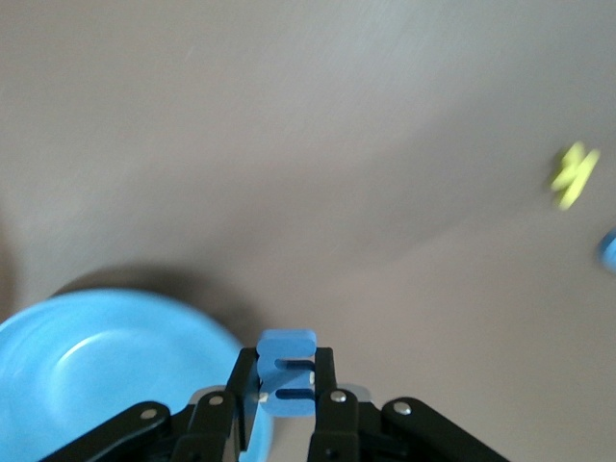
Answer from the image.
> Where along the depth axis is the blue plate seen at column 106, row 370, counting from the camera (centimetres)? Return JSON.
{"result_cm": 25.6}
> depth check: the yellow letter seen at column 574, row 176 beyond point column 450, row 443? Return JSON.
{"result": true}
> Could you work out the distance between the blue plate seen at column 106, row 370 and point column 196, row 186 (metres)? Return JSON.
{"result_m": 0.145}
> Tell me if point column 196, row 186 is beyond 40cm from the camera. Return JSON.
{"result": false}
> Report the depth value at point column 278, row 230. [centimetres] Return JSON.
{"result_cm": 24.7}
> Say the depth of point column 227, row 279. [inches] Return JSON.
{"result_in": 9.9}
